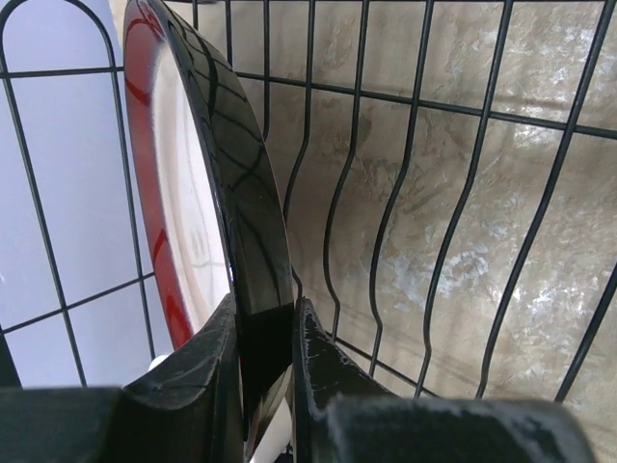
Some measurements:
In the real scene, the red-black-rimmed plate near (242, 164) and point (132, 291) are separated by 11.2 inches, point to point.
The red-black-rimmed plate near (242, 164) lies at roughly 4.5 inches from the camera.
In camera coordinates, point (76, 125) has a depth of 12.4 inches.
